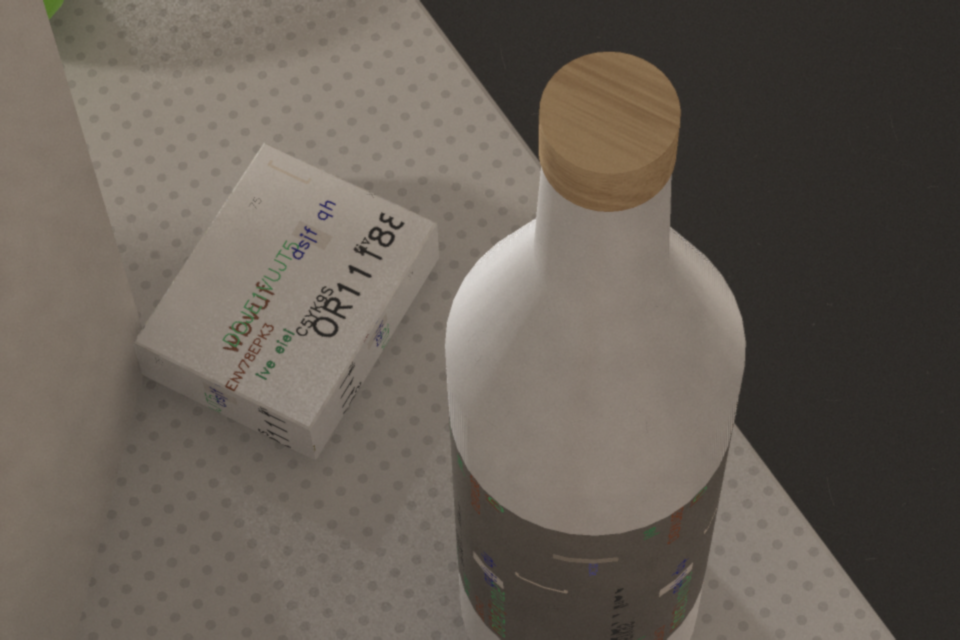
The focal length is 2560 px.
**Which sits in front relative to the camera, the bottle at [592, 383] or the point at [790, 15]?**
the bottle at [592, 383]

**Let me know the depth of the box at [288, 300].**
about 83.3 cm

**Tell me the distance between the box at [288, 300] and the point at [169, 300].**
about 3.9 cm

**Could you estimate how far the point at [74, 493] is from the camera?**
about 78.1 cm

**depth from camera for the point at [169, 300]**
about 83.4 cm

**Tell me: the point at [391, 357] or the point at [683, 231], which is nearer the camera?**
the point at [391, 357]

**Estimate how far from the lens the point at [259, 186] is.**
about 85.2 cm

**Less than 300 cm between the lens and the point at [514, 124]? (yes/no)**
yes

